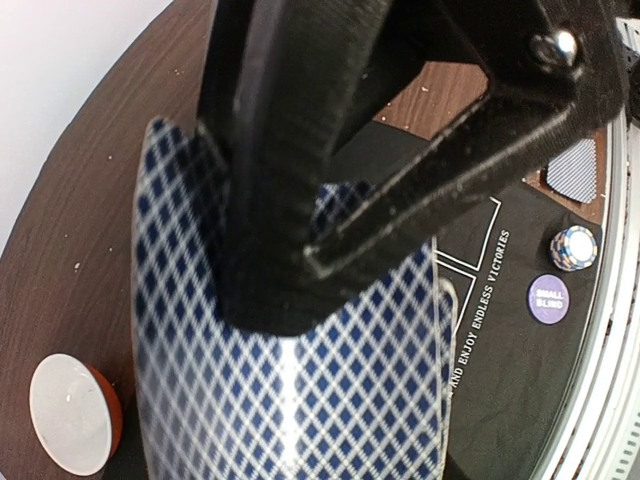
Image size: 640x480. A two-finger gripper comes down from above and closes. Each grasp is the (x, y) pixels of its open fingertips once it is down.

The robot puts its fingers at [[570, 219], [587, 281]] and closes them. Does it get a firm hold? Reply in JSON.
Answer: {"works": true}

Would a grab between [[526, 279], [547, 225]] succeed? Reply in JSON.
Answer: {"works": false, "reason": "slips"}

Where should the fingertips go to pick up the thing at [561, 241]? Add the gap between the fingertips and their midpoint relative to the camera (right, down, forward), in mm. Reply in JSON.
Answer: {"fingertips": [[555, 223], [577, 281]], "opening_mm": 62, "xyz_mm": [235, 3, 276]}

